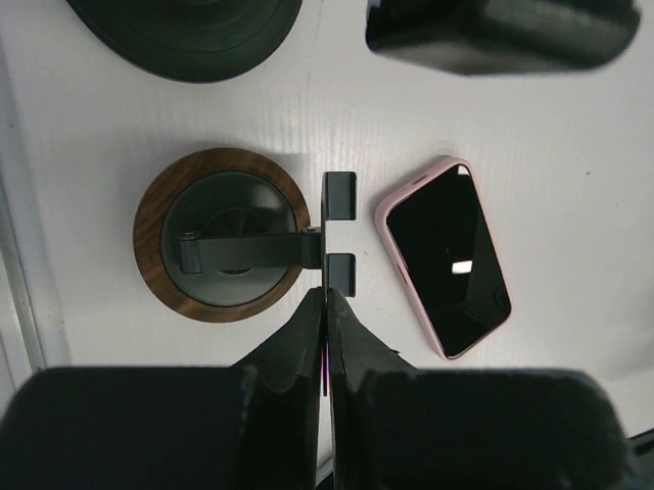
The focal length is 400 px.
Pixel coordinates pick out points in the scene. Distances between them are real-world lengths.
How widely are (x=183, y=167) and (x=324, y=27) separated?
0.351ft

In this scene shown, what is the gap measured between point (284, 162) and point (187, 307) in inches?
3.82

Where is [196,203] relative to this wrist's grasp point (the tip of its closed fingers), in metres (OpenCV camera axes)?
(-0.066, -0.042, 0.056)

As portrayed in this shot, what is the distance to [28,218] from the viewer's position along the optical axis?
0.20m

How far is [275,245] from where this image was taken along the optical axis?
17.8 centimetres

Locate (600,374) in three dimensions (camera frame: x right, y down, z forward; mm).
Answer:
(284, 128, 415)

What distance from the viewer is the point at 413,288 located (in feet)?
0.93

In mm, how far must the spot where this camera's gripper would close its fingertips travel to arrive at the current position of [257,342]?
128

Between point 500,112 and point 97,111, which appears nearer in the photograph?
point 97,111

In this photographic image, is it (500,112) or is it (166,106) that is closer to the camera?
(166,106)

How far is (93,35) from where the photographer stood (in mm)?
182

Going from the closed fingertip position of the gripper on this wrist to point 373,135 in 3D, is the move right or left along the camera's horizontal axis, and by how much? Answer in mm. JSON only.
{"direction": "right", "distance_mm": 29}

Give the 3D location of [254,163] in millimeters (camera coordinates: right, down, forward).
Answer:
(-40, -47, 216)

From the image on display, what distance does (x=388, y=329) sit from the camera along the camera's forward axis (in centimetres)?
29.6

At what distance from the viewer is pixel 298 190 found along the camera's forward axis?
0.740ft

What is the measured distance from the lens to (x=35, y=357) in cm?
22.3

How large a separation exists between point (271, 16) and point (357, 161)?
0.299 ft

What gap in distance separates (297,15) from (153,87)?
83 mm

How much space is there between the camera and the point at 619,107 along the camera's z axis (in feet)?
1.01

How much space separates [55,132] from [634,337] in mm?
525

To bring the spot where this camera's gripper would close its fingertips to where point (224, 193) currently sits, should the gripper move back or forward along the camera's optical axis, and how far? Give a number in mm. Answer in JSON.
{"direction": "forward", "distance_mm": 59}

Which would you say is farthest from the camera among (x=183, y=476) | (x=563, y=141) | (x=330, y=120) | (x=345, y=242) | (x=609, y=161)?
(x=609, y=161)

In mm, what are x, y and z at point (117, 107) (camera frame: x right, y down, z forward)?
(-104, -70, 194)

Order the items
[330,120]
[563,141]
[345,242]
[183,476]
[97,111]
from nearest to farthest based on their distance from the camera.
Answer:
[183,476], [97,111], [330,120], [345,242], [563,141]

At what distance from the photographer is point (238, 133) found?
0.22 metres

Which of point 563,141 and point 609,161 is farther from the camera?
point 609,161

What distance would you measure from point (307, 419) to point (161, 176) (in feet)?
0.59
